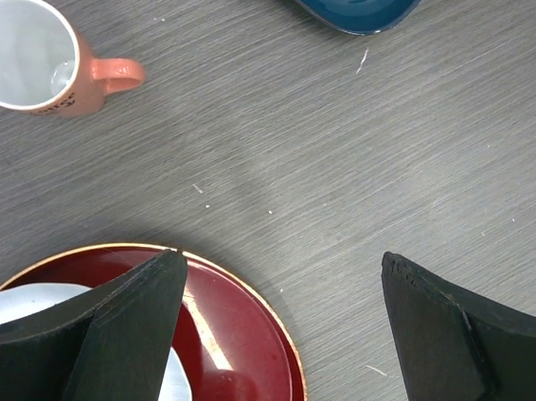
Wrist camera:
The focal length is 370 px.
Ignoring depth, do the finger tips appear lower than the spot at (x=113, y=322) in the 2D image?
no
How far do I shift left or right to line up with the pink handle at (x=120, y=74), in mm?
left 108 mm
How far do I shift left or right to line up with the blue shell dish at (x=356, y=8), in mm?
right 61 mm
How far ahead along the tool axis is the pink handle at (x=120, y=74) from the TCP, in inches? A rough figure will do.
about 6 in
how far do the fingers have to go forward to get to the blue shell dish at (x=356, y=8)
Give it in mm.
about 249 mm
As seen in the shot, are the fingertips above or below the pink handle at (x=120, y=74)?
below
